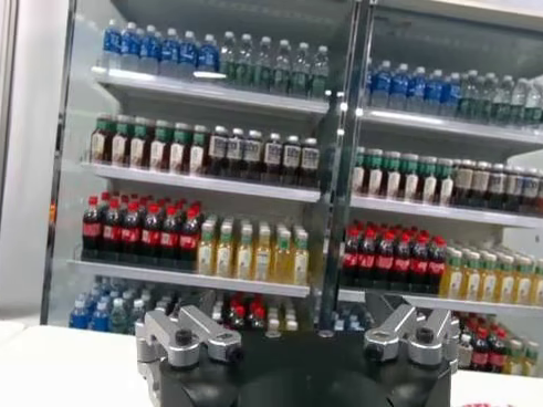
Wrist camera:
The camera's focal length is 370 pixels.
Give me the range from the camera to point (365, 185). (Unit: meters) Use a full sentence.
Relative to the camera, point (365, 185) sits at a depth of 1.44 m.
Given point (34, 135) and point (490, 253), return the one closer to the camera. Use a full sentence.
Between point (34, 135) and point (490, 253), the one more in the foreground is point (490, 253).
So how far is point (490, 253) from point (365, 185) (meters)? Use a full sentence.
Point (490, 253) and point (365, 185) are 0.60 m apart.
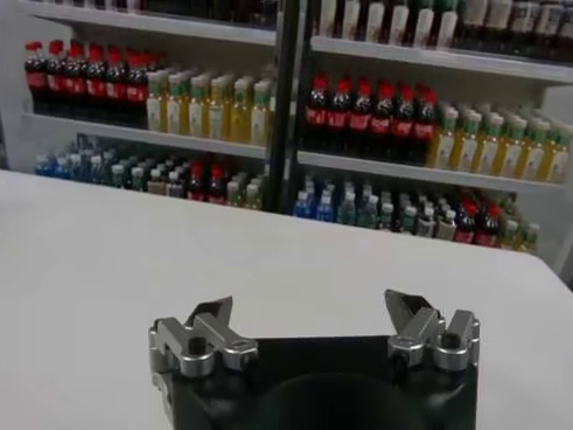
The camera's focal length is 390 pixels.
Give me the range from the camera to point (347, 25). (Unit: meters) Use a full sentence.
Relative to the camera, point (347, 25) sits at a depth of 1.19 m.
Given point (237, 233) and point (271, 159), return the one closer to the camera. Use a full sentence.
Between point (237, 233) and point (271, 159), the one more in the foreground is point (237, 233).
So how far is point (256, 112) from point (343, 309) (meters)? Use a full sentence.
Point (256, 112) and point (343, 309) are 0.99 m apart.
